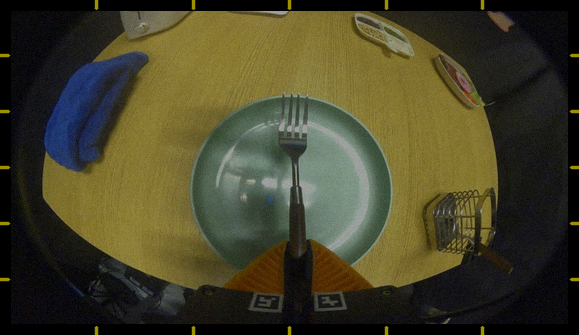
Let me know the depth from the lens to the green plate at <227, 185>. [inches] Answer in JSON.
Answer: {"value_in": 6.8}
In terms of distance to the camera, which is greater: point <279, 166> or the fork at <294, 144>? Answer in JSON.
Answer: {"value": "point <279, 166>"}
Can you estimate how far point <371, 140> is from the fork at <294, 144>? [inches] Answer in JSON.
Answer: {"value_in": 3.6}
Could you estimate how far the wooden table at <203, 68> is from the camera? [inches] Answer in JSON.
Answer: {"value_in": 8.0}
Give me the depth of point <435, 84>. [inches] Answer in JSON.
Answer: {"value_in": 12.0}
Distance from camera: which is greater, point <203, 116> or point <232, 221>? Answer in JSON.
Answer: {"value": "point <203, 116>"}
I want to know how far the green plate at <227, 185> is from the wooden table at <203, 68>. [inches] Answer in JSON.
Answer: {"value_in": 7.1}
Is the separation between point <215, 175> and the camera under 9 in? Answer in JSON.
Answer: {"value": true}
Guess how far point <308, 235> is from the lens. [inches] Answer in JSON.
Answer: {"value_in": 7.1}
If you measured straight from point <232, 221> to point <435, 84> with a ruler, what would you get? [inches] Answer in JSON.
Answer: {"value_in": 19.5}
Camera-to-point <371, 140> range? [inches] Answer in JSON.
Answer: {"value_in": 7.6}
